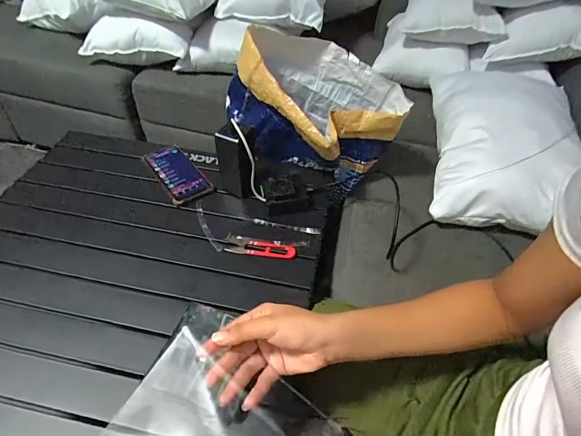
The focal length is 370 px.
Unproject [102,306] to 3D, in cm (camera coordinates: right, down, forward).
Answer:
(-27.4, 12.9, 54.1)

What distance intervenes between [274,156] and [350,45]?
908mm

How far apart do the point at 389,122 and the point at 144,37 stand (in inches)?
30.51

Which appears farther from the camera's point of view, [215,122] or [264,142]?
[215,122]

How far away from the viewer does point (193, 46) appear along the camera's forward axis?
1060mm

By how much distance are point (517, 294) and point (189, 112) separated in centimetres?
100.5

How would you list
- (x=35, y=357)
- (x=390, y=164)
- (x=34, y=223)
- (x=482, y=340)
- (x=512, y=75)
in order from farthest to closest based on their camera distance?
(x=512, y=75) → (x=390, y=164) → (x=34, y=223) → (x=35, y=357) → (x=482, y=340)

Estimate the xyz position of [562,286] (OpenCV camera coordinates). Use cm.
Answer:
(24.2, 6.1, 33.0)

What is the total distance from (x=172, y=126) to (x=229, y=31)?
34.4 cm

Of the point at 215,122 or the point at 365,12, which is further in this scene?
the point at 365,12

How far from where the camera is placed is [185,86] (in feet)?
3.500

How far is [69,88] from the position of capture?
1.235 m

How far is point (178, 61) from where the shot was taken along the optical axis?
109.2 centimetres

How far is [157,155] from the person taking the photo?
77.2 centimetres

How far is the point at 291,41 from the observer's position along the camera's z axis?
71.6cm

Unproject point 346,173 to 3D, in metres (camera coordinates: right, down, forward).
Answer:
(0.118, -0.094, 0.779)

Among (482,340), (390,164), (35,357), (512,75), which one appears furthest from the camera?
(512,75)

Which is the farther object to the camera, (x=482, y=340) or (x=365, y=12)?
(x=365, y=12)

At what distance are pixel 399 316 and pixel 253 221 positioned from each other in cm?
35.0

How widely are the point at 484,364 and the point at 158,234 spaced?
520mm

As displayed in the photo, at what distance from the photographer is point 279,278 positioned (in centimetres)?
58.7

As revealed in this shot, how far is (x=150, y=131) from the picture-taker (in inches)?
48.18

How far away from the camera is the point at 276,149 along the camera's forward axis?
0.756 metres
